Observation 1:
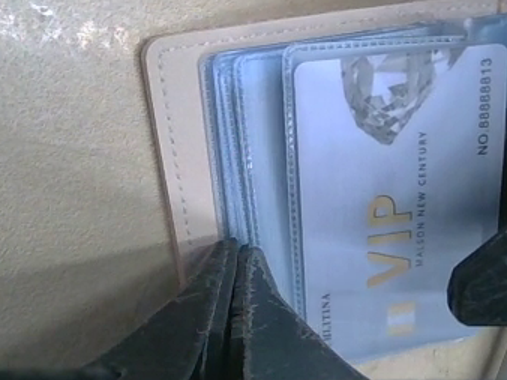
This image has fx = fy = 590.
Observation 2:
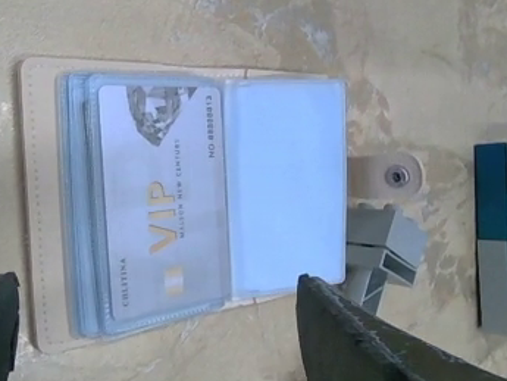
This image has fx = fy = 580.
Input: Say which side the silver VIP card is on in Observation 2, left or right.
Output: left
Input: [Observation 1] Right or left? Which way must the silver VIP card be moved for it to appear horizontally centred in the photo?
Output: left
